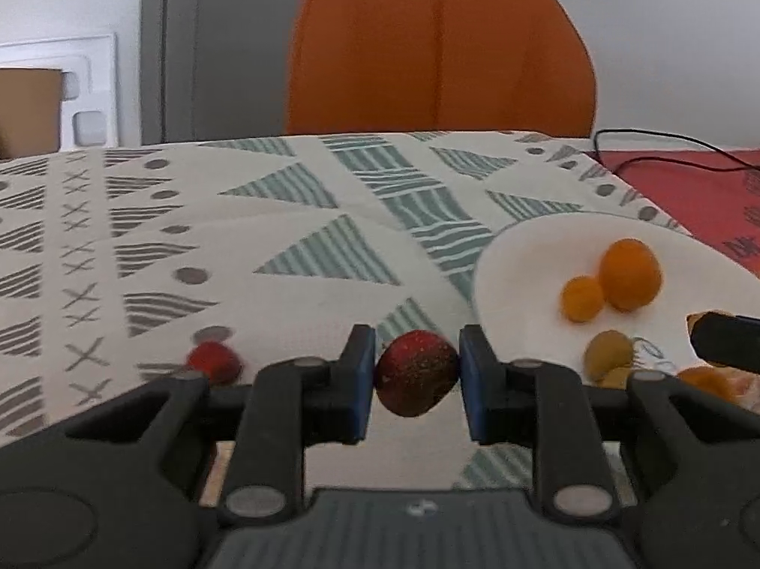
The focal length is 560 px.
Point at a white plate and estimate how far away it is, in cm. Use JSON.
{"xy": [524, 268], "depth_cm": 29.5}
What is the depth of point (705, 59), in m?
0.879
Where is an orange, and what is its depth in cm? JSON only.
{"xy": [632, 279], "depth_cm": 29.7}
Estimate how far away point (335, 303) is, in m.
0.281
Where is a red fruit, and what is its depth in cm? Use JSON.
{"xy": [419, 363], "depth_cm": 13.0}
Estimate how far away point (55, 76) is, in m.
1.243
